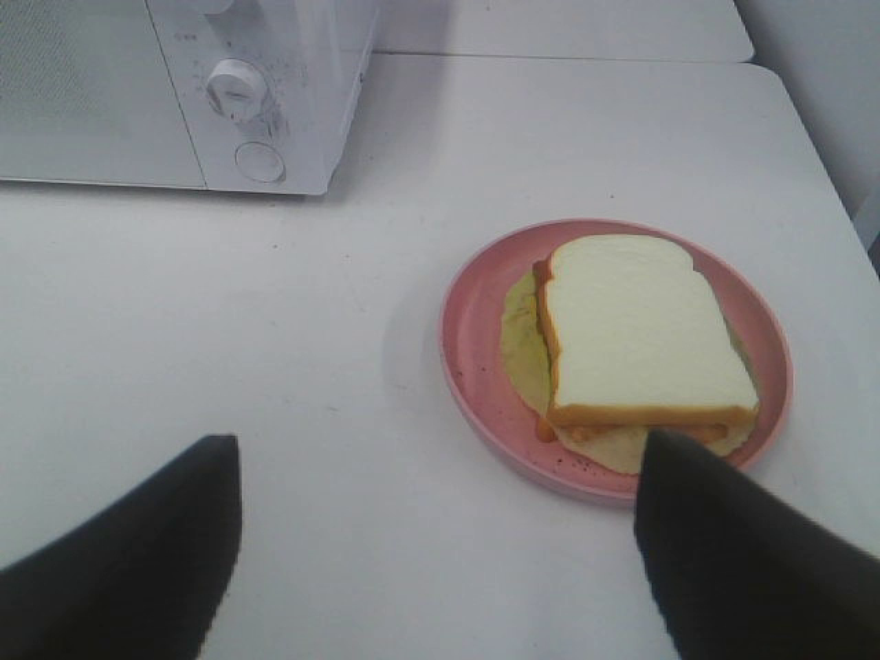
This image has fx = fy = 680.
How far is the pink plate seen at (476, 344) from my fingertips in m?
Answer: 0.322
